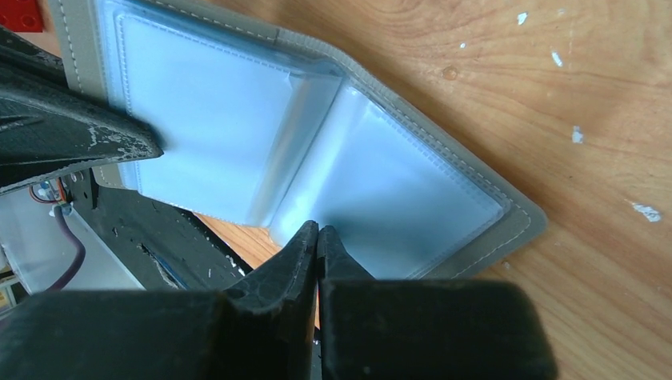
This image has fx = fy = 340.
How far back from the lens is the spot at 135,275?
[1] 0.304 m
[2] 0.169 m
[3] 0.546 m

1

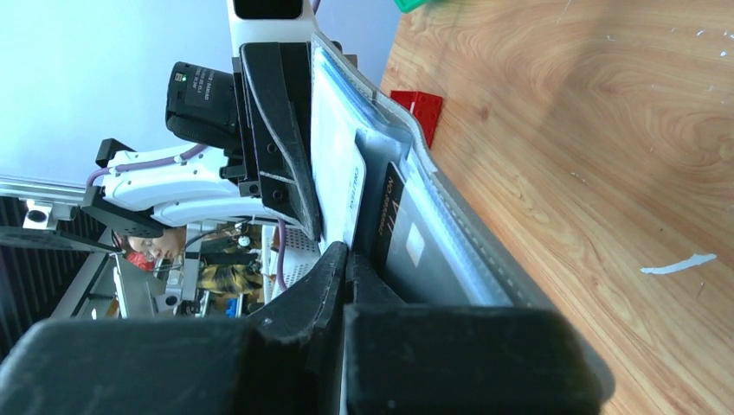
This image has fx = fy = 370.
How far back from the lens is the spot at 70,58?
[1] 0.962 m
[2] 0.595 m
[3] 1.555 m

2

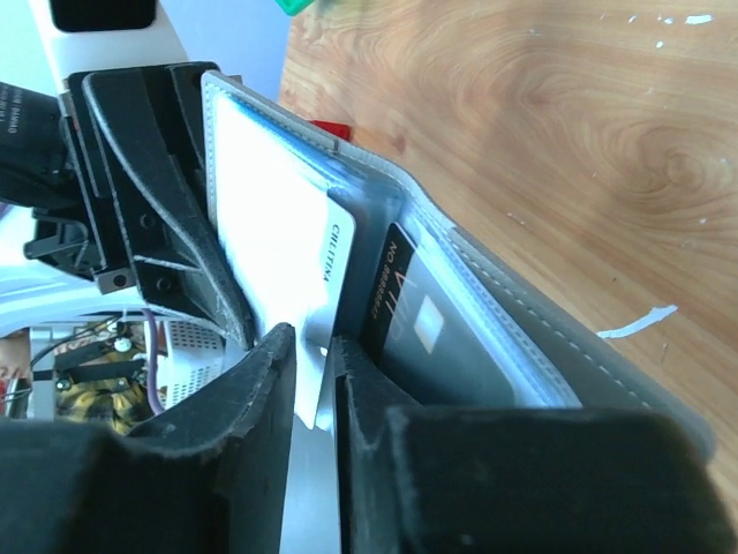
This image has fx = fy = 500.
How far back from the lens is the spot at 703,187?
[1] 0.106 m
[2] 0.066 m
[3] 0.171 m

3

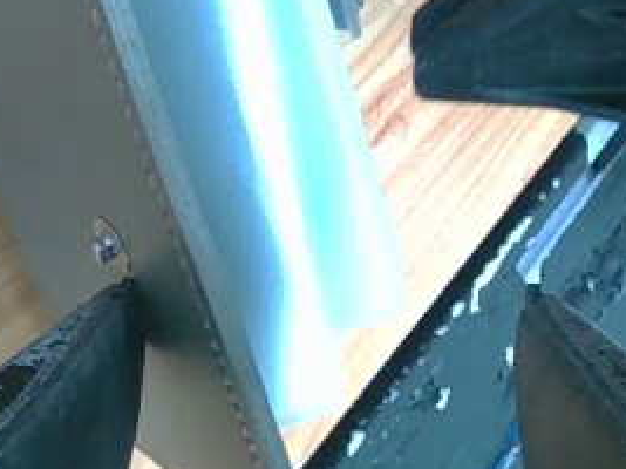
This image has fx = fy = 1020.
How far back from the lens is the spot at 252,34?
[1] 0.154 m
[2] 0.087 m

1

